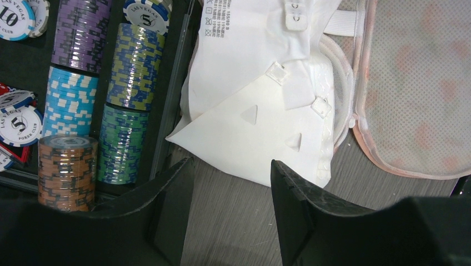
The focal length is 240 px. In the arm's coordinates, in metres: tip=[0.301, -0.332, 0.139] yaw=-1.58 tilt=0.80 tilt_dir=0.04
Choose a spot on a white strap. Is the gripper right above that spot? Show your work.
White strap: at (342, 22)
Going straight down, the gripper lands at: (238, 144)
Gap right in the picture ≈ 0.101 m
Gap up in the picture ≈ 0.120 m
Picture right, in the arm's axes = (cos(yaw), sin(yaw)) = (cos(-1.58), sin(-1.58)) = (-0.009, -1.000)
Picture up, in the arm's axes = (-sin(yaw), cos(yaw)) = (1.000, -0.009)
Move = gap right × picture right + gap up × picture up = 0.101 × (-0.009, -1.000) + 0.120 × (1.000, -0.009) = (0.119, -0.102) m
New position = tip + move = (0.301, -0.332) + (0.119, -0.102) = (0.420, -0.434) m
Distance to move = √(0.119² + (-0.102)²) = 0.157 m
Lined up (within 0.02 m)? 0.157 ≥ 0.02, so no
